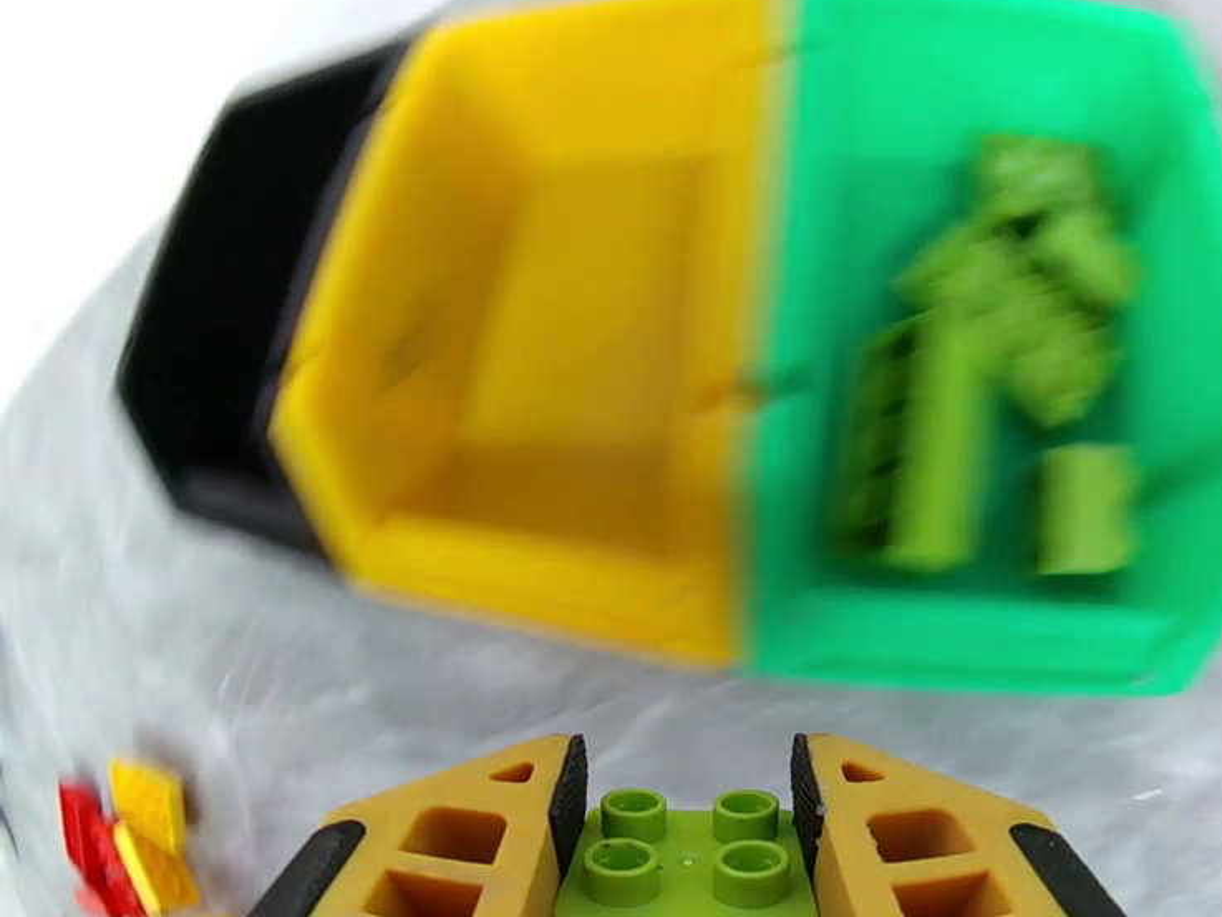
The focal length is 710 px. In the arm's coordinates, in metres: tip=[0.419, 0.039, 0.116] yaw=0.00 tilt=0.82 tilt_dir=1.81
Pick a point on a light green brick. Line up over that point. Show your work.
Light green brick: pixel (683, 859)
Where the gripper would land: (697, 765)
Offset right in the image ≈ 0.002 m
Offset up in the image ≈ -0.010 m
Image right, in the arm's axes = (cos(yaw), sin(yaw)) = (cos(0.00), sin(0.00)) = (1.000, 0.000)
Image up, in the arm's axes = (-sin(yaw), cos(yaw)) = (0.000, 1.000)
Move = offset right × image right + offset up × image up = 0.002 × (1.000, 0.000) + (-0.010) × (0.000, 1.000) = (0.002, -0.010) m
Target = tip + move = (0.419, 0.039) + (0.002, -0.010) = (0.421, 0.029) m
Distance to move = √(0.002² + (-0.010)²) = 0.010 m
Lined up already (within 0.02 m)? 0.010 < 0.02, so yes
